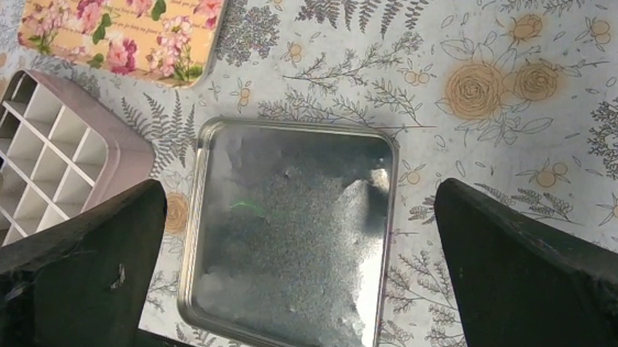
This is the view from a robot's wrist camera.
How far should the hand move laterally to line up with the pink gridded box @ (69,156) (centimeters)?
22.2 to the left
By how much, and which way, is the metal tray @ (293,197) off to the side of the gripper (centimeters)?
0.7 to the left
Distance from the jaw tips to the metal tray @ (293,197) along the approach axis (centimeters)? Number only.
13.2
